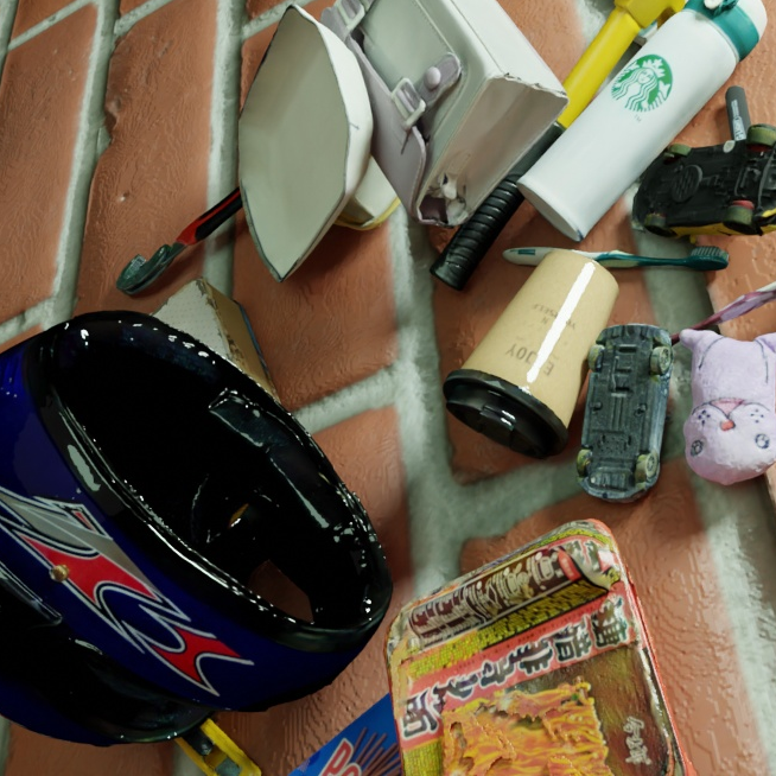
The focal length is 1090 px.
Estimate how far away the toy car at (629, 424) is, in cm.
71.8
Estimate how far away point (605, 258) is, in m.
0.799
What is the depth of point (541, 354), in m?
0.702
